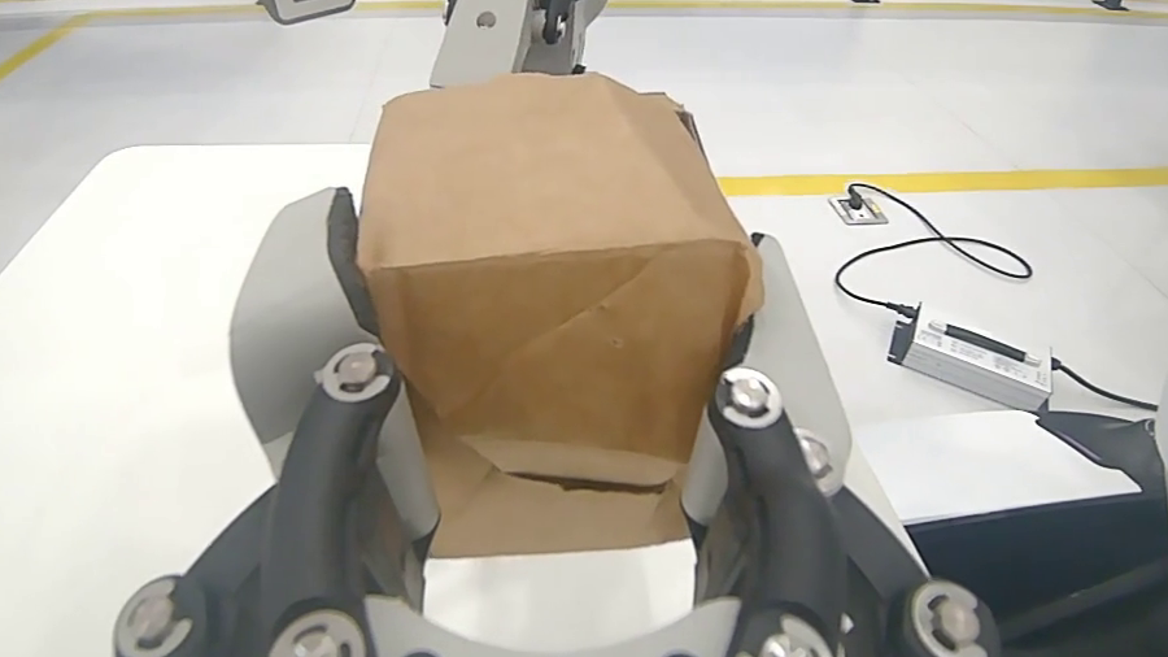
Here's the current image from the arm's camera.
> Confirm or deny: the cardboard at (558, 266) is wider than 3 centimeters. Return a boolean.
true
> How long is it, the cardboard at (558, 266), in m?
0.100 meters
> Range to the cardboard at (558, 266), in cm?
9.8 centimeters
